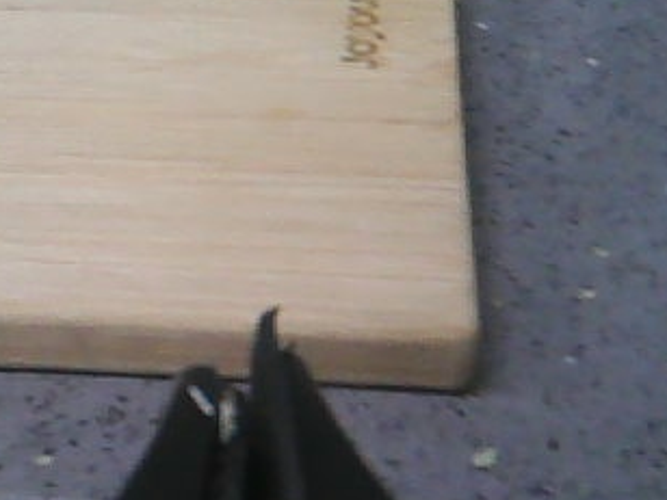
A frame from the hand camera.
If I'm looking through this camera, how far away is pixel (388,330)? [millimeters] From the lens, pixel (388,330) is about 201 mm away.
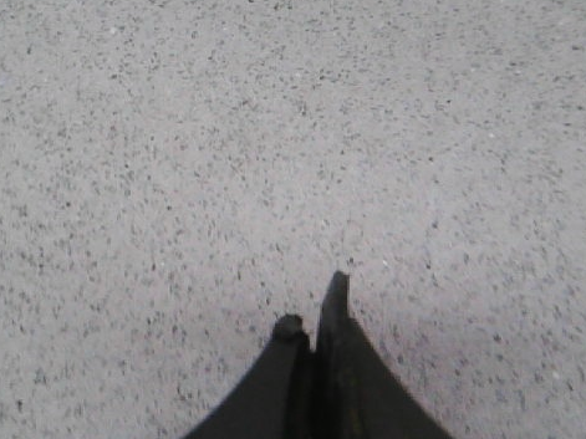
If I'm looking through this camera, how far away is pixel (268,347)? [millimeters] From the lens, pixel (268,347) is about 108 mm away.
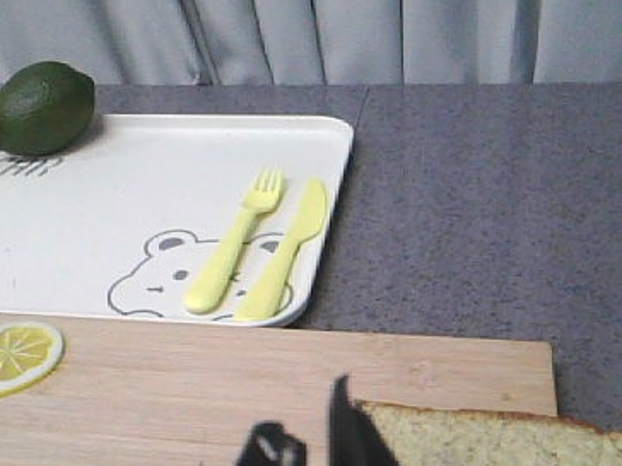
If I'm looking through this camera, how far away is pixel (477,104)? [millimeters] From the lens, pixel (477,104) is about 706 mm away.
